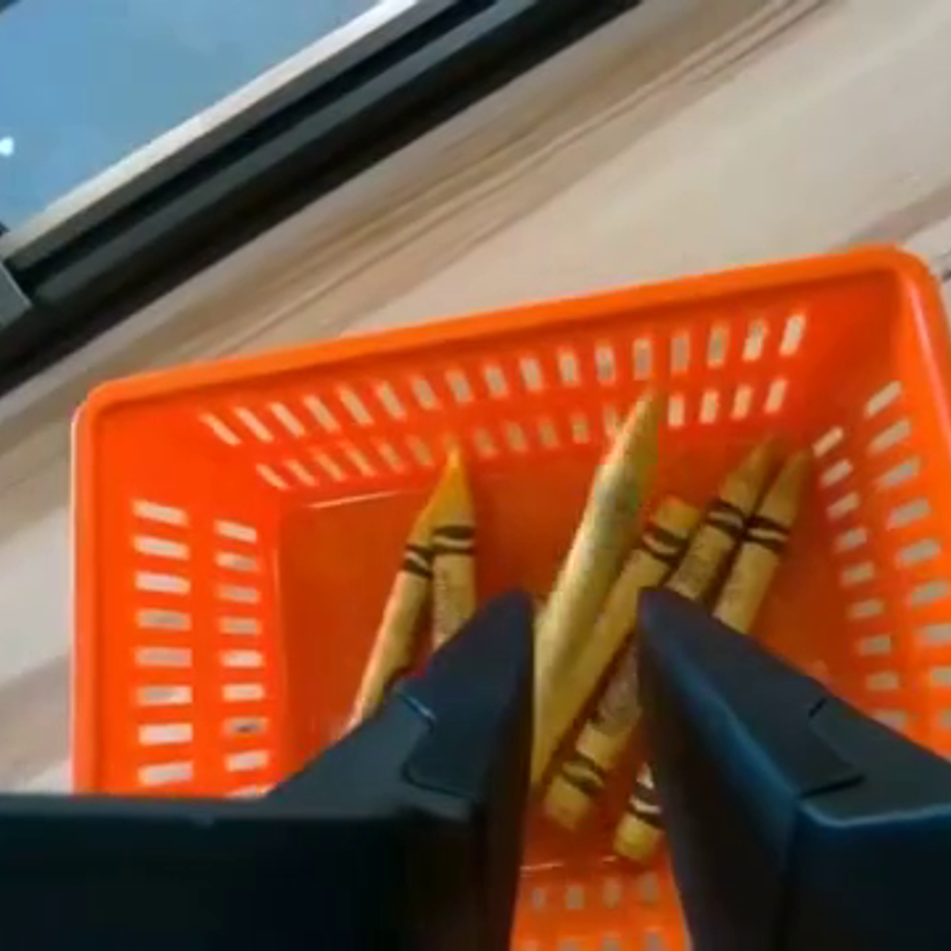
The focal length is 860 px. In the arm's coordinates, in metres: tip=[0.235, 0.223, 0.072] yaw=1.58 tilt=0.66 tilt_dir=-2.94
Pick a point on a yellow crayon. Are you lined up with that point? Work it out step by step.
Yellow crayon: pixel (600, 542)
Going straight down, the gripper lands at: (614, 671)
Error right in the image ~ -0.001 m
Error up in the image ~ 0.023 m
Image right, in the arm's axes = (cos(yaw), sin(yaw)) = (cos(1.58), sin(1.58)) = (-0.009, 1.000)
Image up, in the arm's axes = (-sin(yaw), cos(yaw)) = (-1.000, -0.009)
Move = error right * image right + error up * image up = -0.001 * (-0.009, 1.000) + 0.023 * (-1.000, -0.009) = (-0.023, -0.001) m
Target = tip + move = (0.235, 0.223) + (-0.023, -0.001) = (0.212, 0.222) m
Length of the move = sqrt((-0.023)**2 + (-0.001)**2) = 0.023 m
Lined up (within 0.02 m)? 0.023 >= 0.02, so no
